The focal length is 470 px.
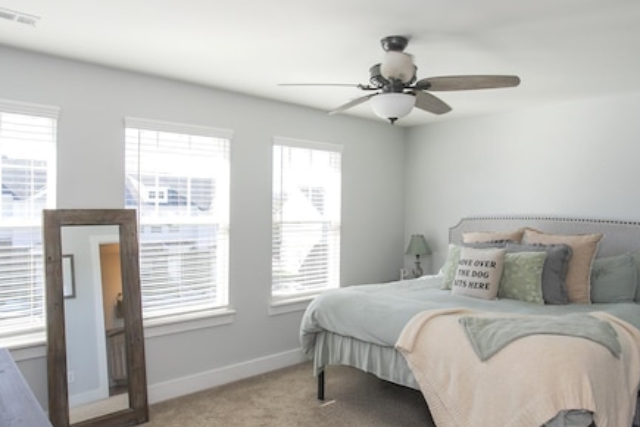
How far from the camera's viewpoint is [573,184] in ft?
14.0

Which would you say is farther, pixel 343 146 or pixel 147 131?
pixel 343 146

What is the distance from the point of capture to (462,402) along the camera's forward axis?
250cm

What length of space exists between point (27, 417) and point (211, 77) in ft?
8.76

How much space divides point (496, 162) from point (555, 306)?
1.80 metres

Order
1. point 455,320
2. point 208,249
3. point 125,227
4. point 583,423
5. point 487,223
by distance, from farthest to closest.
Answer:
point 487,223 > point 208,249 > point 125,227 > point 455,320 > point 583,423

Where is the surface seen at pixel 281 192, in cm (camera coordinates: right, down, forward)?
(-36, -20, 438)

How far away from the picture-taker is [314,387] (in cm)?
388

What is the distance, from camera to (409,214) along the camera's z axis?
5.50 metres

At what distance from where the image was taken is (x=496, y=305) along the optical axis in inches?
130

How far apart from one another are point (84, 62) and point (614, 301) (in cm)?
410

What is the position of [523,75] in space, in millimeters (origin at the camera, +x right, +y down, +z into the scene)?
(1459, -994, 3434)

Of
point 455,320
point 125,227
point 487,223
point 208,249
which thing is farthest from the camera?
point 487,223

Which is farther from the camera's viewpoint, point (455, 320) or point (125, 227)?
point (125, 227)

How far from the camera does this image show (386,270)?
536 cm

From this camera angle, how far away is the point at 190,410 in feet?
11.2

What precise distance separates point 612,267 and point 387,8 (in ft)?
8.74

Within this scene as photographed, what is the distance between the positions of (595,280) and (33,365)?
3.96 meters

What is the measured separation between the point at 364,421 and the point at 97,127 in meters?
2.74

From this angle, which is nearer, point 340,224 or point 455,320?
point 455,320

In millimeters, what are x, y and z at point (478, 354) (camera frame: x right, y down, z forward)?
(812, 719, 2468)

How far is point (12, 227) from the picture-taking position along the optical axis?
293 cm

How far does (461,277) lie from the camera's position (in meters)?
3.66
